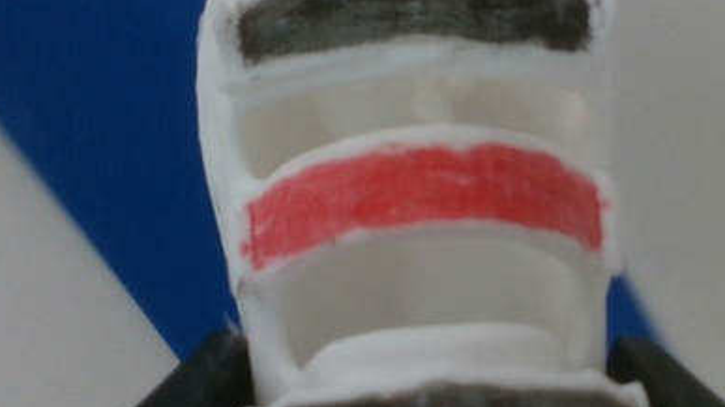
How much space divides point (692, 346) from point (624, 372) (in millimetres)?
136

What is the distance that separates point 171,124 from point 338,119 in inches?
3.98

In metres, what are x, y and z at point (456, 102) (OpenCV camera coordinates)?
(0.011, -0.012, 0.103)

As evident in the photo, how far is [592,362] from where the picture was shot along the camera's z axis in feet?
0.65

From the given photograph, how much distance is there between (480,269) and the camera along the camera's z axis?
9.8 cm

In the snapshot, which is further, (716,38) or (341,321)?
(716,38)

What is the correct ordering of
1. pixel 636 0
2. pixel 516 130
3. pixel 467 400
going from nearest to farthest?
pixel 467 400
pixel 516 130
pixel 636 0

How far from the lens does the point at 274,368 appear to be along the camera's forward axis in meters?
0.10

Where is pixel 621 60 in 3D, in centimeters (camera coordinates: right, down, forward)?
(6.4, -3.5, 20.8)

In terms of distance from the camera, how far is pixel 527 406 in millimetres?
87

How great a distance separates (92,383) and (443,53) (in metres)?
0.15

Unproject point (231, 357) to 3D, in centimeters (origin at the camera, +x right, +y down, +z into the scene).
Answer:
(-1.6, 1.9, 10.6)

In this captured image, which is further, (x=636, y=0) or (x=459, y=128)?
(x=636, y=0)

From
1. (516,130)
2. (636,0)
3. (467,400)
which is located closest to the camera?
(467,400)

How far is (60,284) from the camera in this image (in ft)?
0.67

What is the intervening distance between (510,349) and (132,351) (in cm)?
13.9

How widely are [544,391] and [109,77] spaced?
13.8 cm

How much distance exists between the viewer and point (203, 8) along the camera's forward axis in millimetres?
192

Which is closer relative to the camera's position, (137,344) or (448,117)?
(448,117)

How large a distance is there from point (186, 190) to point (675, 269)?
0.13m

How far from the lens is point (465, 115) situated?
104 millimetres

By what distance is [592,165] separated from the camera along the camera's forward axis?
0.678 ft

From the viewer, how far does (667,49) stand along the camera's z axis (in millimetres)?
208
